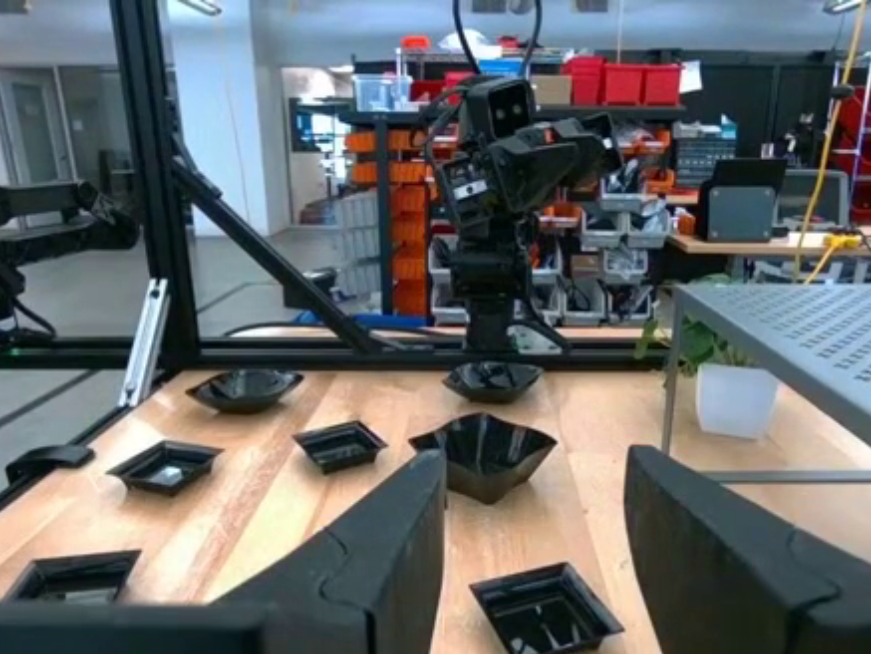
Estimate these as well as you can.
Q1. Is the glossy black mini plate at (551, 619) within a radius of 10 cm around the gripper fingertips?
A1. No

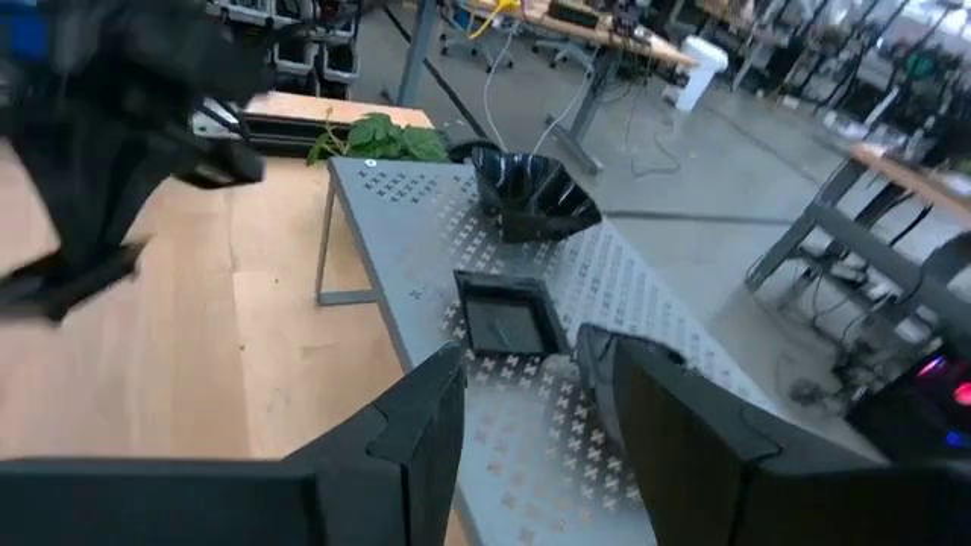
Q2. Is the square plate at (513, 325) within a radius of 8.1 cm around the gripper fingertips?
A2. No

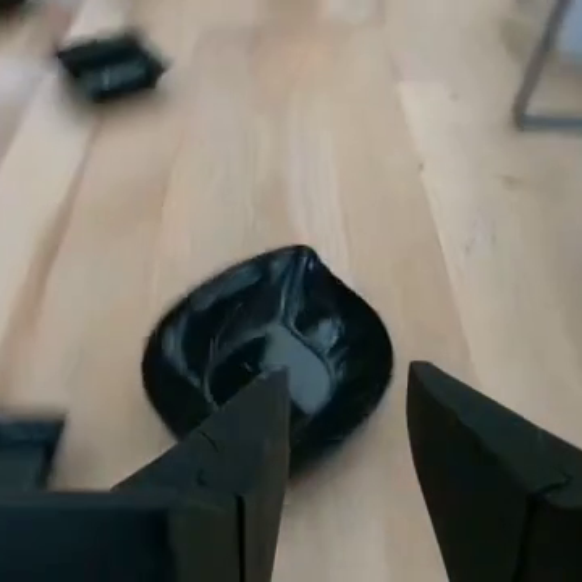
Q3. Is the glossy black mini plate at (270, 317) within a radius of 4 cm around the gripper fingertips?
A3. No

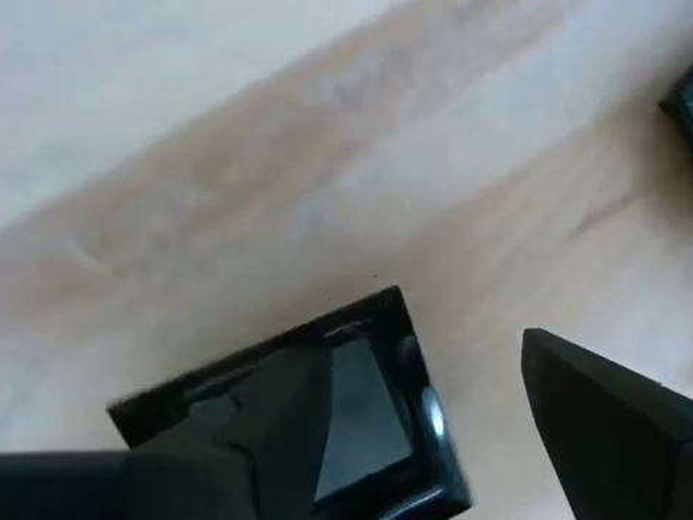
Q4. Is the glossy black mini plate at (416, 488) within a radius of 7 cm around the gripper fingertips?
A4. Yes

